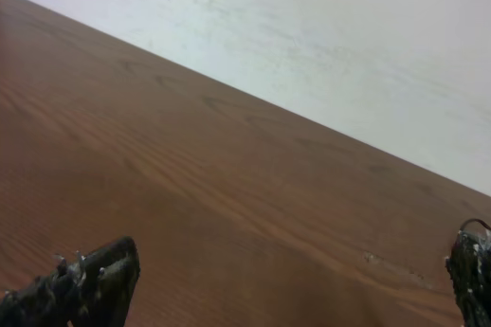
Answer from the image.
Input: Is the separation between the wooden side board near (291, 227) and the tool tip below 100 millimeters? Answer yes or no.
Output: No.
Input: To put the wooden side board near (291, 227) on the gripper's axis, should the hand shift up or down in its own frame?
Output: Down.
